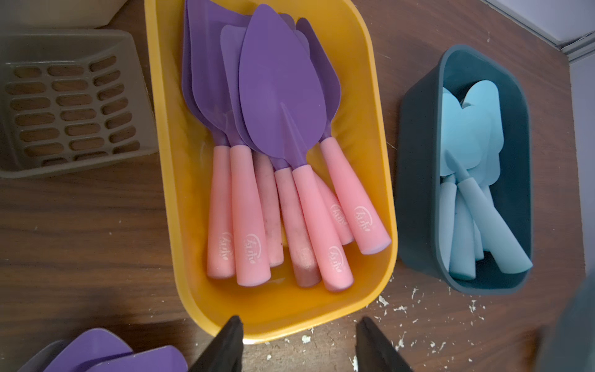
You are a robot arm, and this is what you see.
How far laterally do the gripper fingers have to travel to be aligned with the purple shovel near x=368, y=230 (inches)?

right by 2.3

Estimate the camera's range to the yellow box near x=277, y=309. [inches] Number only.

6.1

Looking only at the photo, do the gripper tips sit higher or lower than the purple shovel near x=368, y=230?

lower

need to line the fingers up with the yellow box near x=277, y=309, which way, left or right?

left

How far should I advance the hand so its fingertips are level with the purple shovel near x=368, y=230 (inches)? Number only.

3.0

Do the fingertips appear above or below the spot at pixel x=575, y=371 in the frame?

above

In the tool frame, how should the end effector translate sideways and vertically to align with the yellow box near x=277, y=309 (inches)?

left by 0.6; down by 2.1

